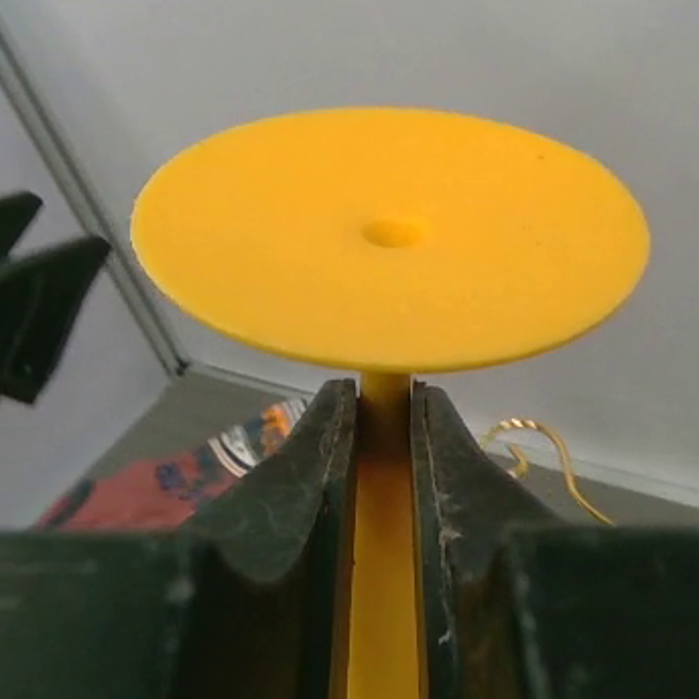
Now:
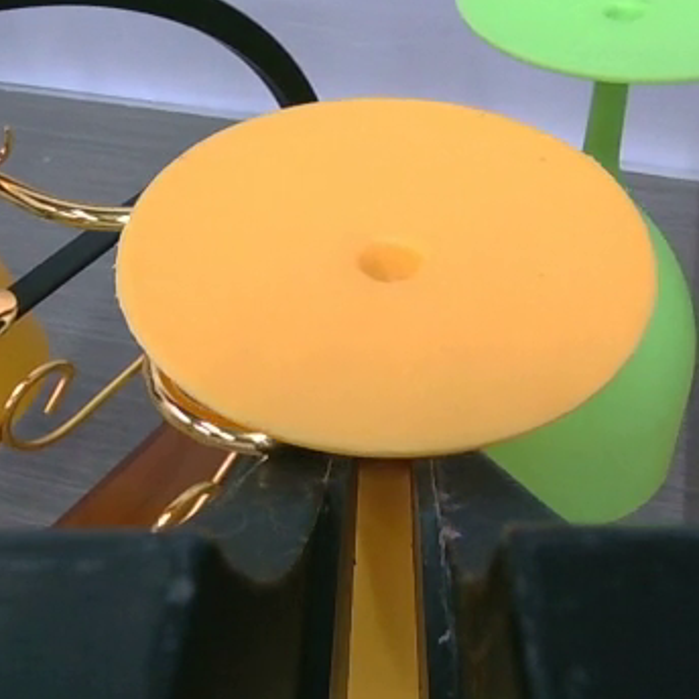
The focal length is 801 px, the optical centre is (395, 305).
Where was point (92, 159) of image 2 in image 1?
hidden
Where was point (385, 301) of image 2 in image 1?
moved
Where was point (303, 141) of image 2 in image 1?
moved
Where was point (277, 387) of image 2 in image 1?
moved
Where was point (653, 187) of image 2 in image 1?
out of view
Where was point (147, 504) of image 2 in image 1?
out of view
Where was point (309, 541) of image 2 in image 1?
on the gripper
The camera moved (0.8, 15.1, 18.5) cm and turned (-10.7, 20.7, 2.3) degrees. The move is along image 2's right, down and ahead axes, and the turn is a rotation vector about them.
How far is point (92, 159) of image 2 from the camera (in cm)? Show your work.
In image 1: hidden, so can't triangulate
Depth by eye: about 56.8 cm
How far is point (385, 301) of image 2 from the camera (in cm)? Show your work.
In image 1: it moved, so can't triangulate
Depth by eye: about 10.8 cm
